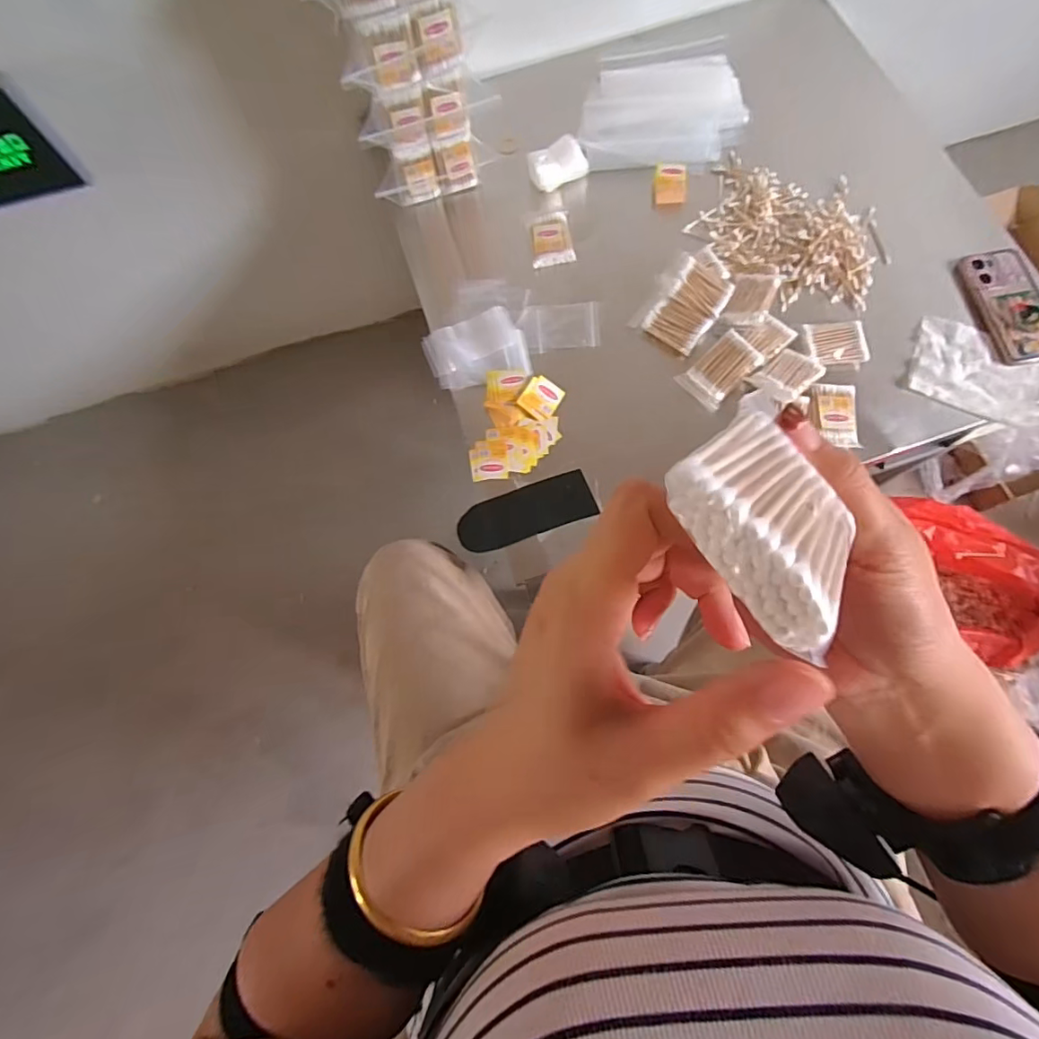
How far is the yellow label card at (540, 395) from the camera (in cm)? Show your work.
Opposite edges: (552, 381), (529, 417)
Physical size ≈ 5.5 cm
Apparent size = √((552 - 529)² + (417 - 381)²) = 43 px
Focal length ≈ 520 px
Depth = focal length · physical size / apparent size = 520 · 5.5 / 43 = 66.5 cm
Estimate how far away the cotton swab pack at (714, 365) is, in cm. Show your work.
Opposite edges: (693, 397), (748, 342)
Physical size ≈ 10.0 cm
Apparent size = √((748 - 693)² + (397 - 342)²) = 78 px
Depth = focal length · physical size / apparent size = 520 · 10.0 / 78 = 66.7 cm
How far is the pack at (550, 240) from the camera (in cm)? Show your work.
Opposite edges: (544, 214), (555, 266)
Physical size ≈ 7.5 cm
Apparent size = √((555 - 544)² + (266 - 214)²) = 53 px
Depth = focal length · physical size / apparent size = 520 · 7.5 / 53 = 73.6 cm
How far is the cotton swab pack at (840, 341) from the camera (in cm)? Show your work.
Opposite edges: (804, 344), (867, 344)
Physical size ≈ 8.1 cm
Apparent size = 867 - 804 = 63 px
Depth = focal length · physical size / apparent size = 520 · 8.1 / 63 = 66.9 cm
